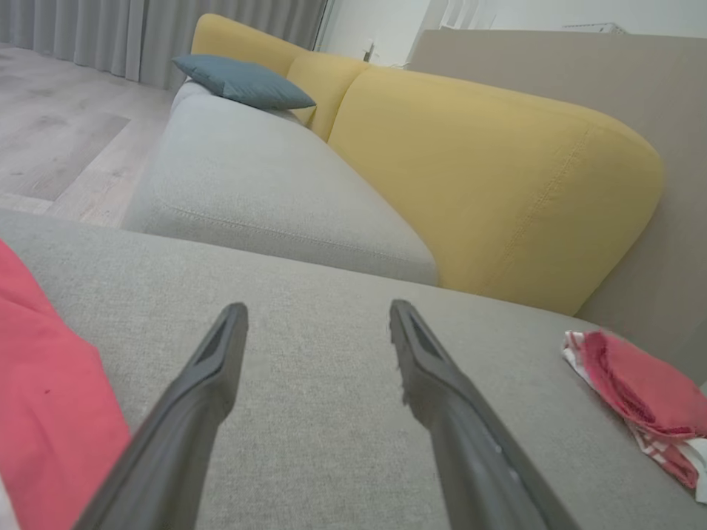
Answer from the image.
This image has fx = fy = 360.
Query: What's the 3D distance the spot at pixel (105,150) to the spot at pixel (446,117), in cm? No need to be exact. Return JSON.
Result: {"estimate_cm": 135}
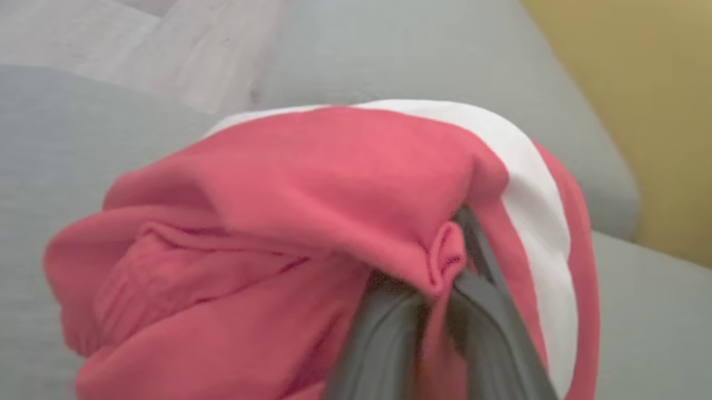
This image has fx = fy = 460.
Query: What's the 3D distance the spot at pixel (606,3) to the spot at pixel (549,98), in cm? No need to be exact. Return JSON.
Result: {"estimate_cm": 44}
